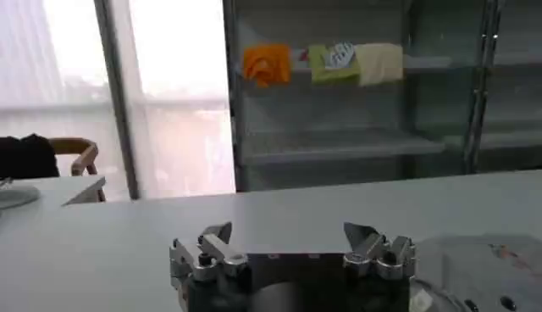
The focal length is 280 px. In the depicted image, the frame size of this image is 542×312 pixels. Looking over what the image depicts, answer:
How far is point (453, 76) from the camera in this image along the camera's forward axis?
1.18 meters

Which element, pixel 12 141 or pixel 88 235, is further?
pixel 12 141

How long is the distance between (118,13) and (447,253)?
1.85 m

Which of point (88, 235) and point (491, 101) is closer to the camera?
point (88, 235)

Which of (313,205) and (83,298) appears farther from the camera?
(313,205)

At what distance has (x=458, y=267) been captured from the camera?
35.8cm

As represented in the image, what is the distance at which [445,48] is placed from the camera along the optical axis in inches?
47.52

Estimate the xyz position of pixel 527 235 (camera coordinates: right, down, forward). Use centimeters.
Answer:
(38.7, 11.5, 42.1)

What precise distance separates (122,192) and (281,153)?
1.23m

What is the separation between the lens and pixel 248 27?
1411 mm

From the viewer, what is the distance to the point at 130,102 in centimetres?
166.3

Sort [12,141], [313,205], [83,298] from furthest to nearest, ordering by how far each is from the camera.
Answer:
[12,141], [313,205], [83,298]

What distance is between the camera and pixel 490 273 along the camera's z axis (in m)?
0.34

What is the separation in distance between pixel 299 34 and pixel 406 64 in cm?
57.1

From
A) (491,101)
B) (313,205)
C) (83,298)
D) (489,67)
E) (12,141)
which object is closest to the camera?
(83,298)

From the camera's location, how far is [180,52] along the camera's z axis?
5.226 ft

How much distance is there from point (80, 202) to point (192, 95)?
110.6 cm

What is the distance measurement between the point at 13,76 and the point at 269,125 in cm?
151.4

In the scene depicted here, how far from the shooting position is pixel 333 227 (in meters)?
0.47

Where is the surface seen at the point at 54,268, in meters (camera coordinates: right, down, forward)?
(-0.304, 0.152, 0.388)

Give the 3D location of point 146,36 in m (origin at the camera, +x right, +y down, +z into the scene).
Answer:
(-0.709, -0.700, 1.573)

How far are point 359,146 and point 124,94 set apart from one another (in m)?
1.37

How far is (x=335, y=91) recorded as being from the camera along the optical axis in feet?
4.92
